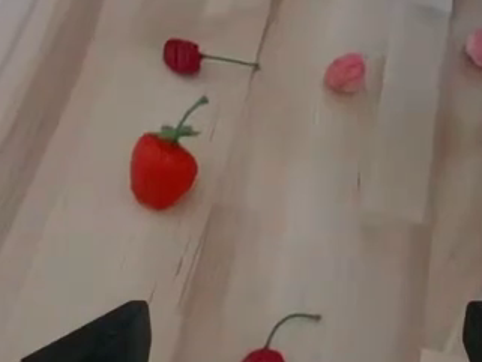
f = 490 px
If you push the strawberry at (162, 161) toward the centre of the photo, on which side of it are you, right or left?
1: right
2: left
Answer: 2: left
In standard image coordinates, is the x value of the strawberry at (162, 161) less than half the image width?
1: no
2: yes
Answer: 2: yes
